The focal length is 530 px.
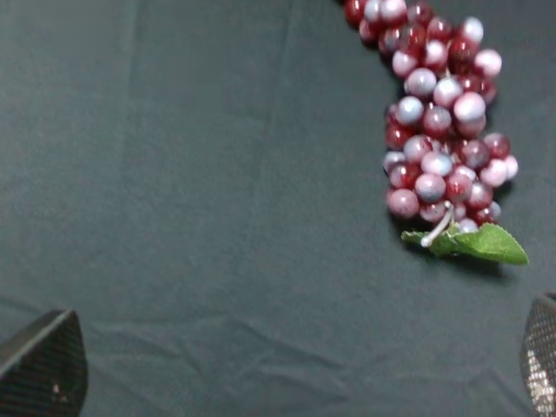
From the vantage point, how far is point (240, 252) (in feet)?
1.18

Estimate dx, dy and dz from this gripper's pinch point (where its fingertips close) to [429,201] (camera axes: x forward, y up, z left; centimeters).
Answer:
(20.4, 3.6, -8.8)

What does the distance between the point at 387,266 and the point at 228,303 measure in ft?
0.37

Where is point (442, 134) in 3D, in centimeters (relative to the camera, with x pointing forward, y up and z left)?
(34.4, 5.0, -10.4)

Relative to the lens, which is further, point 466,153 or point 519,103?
point 519,103

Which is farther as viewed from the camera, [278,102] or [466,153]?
[278,102]

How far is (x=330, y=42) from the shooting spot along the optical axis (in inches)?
15.70

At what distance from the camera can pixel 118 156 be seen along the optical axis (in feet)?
1.20

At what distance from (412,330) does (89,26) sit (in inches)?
12.38

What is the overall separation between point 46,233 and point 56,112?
8.5cm

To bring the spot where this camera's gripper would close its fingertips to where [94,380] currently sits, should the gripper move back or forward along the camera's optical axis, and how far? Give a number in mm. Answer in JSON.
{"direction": "back", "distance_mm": 30}

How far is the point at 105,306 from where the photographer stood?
1.137 feet

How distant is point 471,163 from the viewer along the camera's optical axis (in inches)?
13.41

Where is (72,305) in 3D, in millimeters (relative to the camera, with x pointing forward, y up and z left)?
(345, -61, 137)

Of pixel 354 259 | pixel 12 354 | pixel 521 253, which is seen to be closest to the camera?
pixel 12 354

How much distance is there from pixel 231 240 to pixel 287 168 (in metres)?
0.07

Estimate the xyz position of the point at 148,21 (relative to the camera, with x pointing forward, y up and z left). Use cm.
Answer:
(39.0, 14.0, 9.8)

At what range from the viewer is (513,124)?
396 millimetres

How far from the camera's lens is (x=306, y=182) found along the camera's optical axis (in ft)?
1.23

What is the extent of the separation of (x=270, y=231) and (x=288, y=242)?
0.049ft

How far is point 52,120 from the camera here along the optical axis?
0.37 meters

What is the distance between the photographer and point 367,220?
37.2cm

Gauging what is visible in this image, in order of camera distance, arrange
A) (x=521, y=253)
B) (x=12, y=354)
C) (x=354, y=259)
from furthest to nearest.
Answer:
1. (x=354, y=259)
2. (x=521, y=253)
3. (x=12, y=354)

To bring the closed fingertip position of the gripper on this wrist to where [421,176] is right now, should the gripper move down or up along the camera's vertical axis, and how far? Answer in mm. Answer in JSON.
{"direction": "up", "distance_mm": 51}

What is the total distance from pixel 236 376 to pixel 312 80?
0.22 meters

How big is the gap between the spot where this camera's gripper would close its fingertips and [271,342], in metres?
0.23
